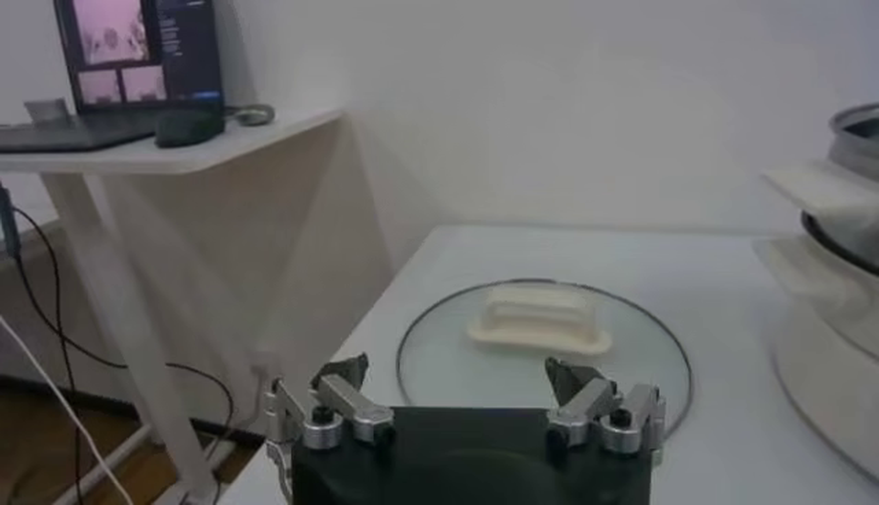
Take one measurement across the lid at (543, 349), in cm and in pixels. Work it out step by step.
True span ≈ 28.3 cm
Opposite edges: (406, 335), (689, 364)
Span in the image = √((689 − 406)² + (364 − 335)²) = 284 px
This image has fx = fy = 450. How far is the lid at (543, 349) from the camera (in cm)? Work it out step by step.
Depth = focal length × true span / span in the image = 450 × 28.3 / 284 = 44.8 cm
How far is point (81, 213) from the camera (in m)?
0.85
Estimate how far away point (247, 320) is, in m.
1.06
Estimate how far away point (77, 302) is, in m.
1.24
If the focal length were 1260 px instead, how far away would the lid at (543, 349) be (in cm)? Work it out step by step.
Depth = focal length × true span / span in the image = 1260 × 28.3 / 284 = 125.6 cm
